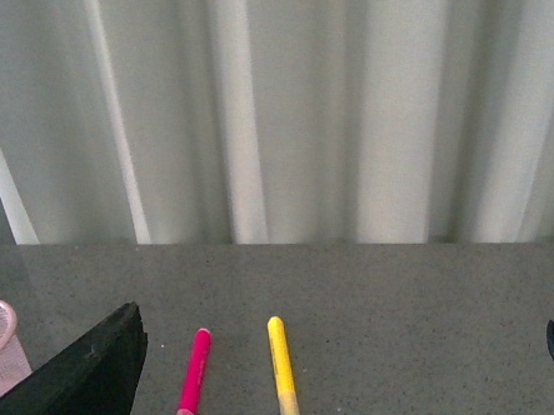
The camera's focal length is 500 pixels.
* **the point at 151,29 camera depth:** 0.54 m
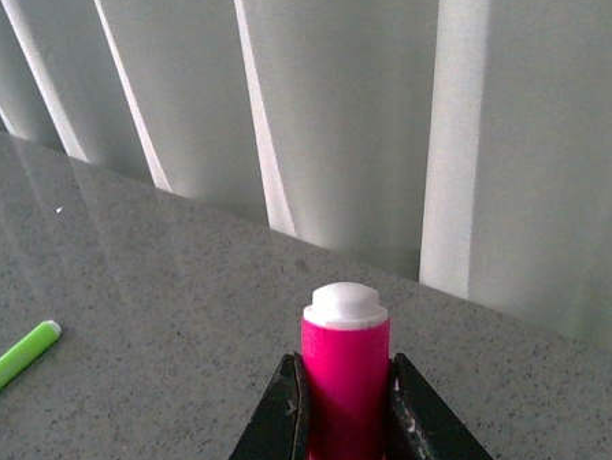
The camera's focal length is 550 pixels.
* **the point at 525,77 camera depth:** 0.27 m
